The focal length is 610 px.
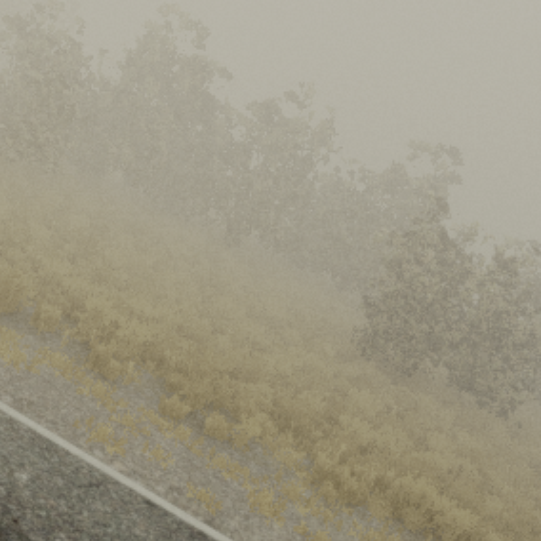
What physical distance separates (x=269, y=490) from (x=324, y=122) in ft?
55.5

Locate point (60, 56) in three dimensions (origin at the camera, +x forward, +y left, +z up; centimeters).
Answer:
(1790, 671, 685)

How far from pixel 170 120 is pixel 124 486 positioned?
17.2 meters

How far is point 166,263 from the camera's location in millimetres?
15747

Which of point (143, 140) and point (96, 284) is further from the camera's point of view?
point (143, 140)

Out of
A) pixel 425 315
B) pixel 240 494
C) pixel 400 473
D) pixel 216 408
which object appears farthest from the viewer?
pixel 425 315

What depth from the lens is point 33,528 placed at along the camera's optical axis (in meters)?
5.03

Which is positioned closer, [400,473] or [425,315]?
[400,473]

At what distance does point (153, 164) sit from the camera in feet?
76.1

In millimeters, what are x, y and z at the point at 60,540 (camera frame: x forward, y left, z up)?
(5092, 1734, -2139)

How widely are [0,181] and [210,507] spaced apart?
11.9 meters

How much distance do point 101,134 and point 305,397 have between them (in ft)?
52.1

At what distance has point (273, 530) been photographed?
24.6ft

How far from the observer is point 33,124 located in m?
17.3

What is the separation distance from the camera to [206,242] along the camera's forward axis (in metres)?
23.0

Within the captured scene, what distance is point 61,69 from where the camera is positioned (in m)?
18.0

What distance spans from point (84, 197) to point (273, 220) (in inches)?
299

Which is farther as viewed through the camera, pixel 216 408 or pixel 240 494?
pixel 216 408

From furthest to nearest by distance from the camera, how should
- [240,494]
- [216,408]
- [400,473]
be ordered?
[400,473] > [216,408] > [240,494]

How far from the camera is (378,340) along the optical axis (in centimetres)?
1746

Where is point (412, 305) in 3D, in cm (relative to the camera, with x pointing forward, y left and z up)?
(1684, -348, -74)

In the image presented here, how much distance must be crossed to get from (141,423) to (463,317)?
12.0 meters

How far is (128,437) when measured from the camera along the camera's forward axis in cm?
760
